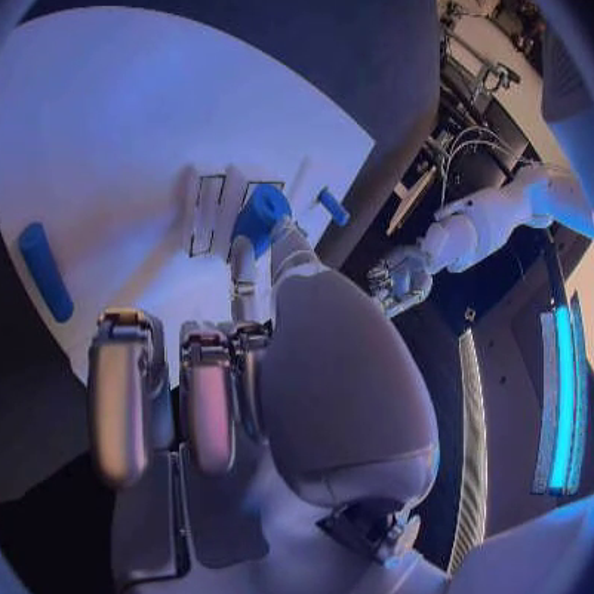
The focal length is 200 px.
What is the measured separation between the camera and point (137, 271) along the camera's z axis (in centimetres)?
11.6

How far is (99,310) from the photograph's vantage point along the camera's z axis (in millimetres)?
100

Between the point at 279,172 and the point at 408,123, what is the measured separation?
0.359m

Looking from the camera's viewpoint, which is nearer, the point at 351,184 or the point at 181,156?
the point at 181,156

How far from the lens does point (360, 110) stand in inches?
7.79

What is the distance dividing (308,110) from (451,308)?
9.988ft

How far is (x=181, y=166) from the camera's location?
0.099 metres

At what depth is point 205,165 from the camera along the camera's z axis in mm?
111

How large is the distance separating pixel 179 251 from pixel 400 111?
0.383 m

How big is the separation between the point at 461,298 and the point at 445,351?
0.770 metres

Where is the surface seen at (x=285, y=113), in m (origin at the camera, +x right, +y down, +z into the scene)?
(-0.007, -0.112, 0.129)

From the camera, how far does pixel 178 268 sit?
15.0cm

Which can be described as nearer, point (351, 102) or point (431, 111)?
point (351, 102)

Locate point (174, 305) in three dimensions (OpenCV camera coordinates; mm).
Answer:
(-119, 7, 173)

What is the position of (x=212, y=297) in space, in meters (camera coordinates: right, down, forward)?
(-0.098, 0.000, 0.220)

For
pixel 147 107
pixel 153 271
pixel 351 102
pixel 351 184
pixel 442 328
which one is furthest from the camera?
pixel 442 328

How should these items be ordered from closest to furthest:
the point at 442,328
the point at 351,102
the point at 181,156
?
the point at 181,156
the point at 351,102
the point at 442,328

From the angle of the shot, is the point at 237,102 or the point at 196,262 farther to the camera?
the point at 196,262

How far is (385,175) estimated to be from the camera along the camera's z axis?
43.8cm

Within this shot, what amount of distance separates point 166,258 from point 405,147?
533 mm

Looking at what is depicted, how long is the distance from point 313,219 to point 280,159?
13.6cm

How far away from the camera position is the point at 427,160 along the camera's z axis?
4.034 feet

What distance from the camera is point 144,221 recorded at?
0.328ft
